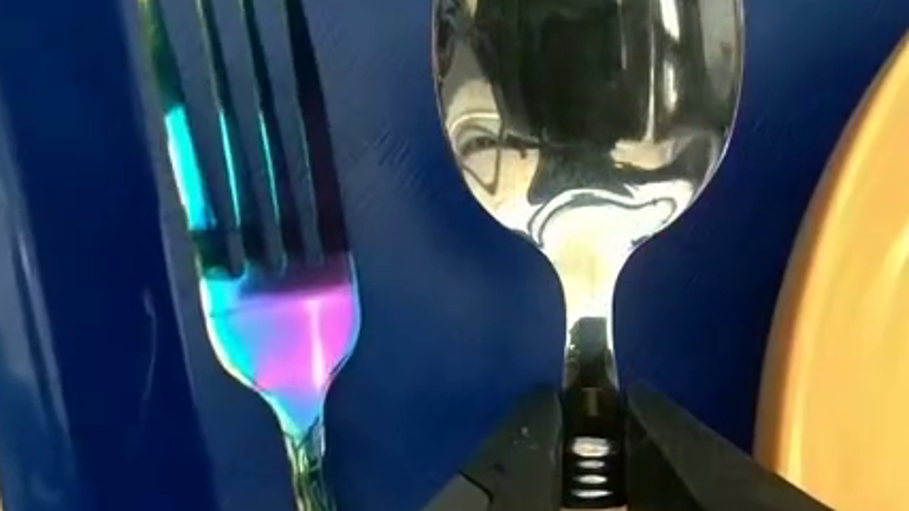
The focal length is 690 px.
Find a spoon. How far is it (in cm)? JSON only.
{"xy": [586, 1], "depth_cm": 8.9}
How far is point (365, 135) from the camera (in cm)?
11.9
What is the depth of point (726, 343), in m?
0.138
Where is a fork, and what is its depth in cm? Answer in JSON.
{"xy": [250, 152], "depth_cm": 11.4}
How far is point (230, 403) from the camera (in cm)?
11.6
